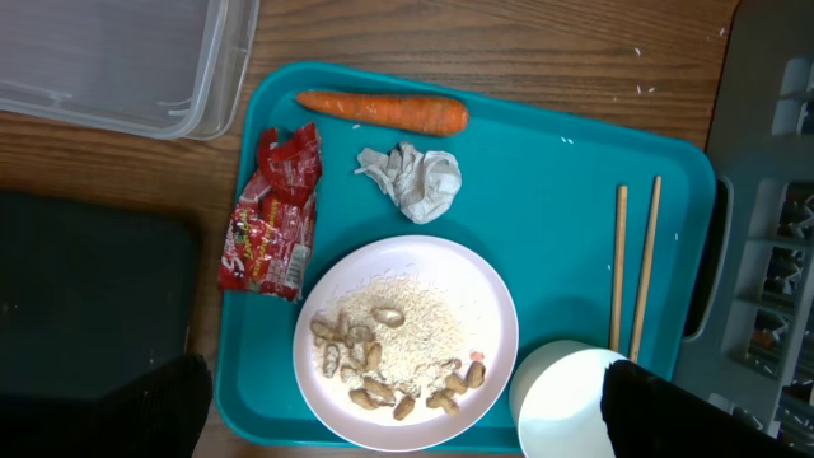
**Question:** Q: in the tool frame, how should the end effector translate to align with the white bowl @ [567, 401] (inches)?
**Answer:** Right 6 inches, down 10 inches.

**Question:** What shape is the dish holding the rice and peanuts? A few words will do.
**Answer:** Round

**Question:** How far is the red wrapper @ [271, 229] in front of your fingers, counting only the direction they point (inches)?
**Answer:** About 8 inches.

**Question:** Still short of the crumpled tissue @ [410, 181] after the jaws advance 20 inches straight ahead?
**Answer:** Nope.

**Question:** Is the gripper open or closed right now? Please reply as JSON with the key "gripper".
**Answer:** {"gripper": "open"}

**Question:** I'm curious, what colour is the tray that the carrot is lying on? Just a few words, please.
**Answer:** Teal blue-green

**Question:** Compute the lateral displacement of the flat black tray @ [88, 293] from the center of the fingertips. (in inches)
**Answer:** Left 9 inches.

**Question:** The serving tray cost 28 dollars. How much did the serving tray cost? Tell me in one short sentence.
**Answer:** The serving tray cost 28 dollars.

